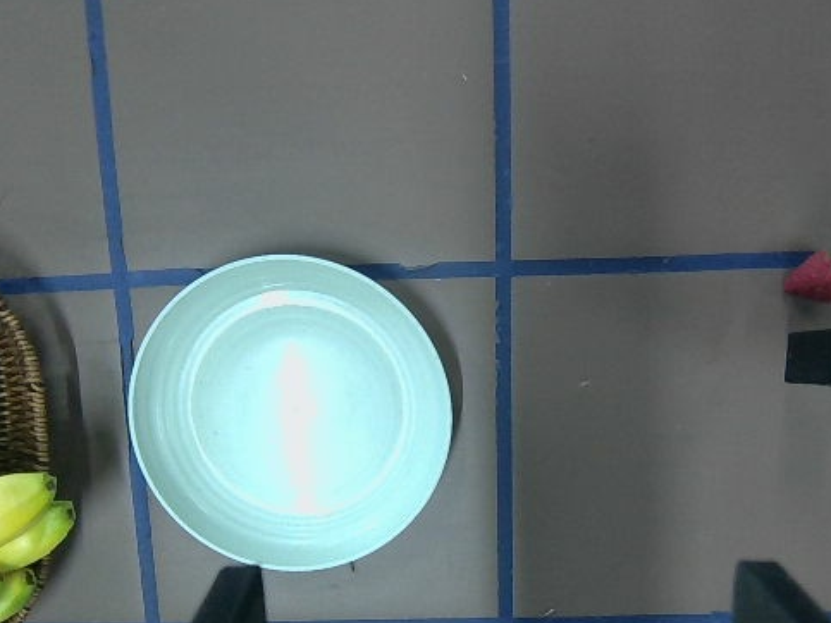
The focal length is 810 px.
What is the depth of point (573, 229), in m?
0.486
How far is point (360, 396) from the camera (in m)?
0.501
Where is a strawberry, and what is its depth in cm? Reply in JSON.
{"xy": [823, 277], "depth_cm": 46.7}
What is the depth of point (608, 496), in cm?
51.7
